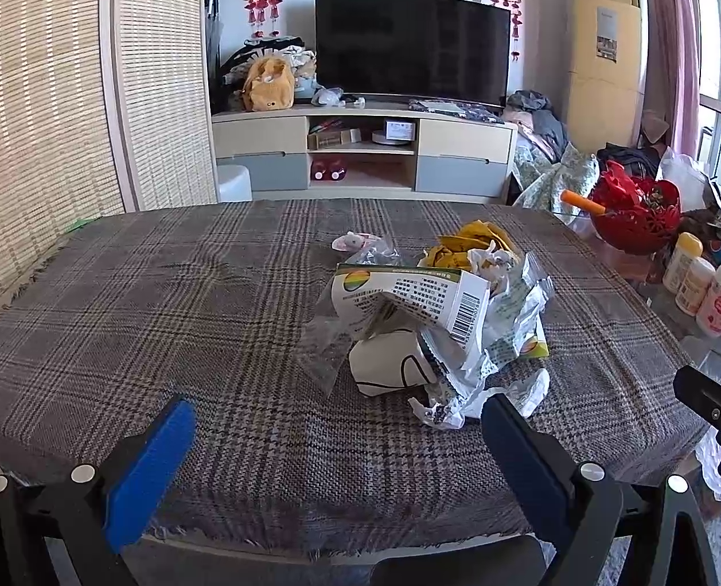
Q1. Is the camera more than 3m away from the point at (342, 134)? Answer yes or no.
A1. no

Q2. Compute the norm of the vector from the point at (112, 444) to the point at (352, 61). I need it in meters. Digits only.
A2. 1.95

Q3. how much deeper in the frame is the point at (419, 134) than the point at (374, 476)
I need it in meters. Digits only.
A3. 1.26

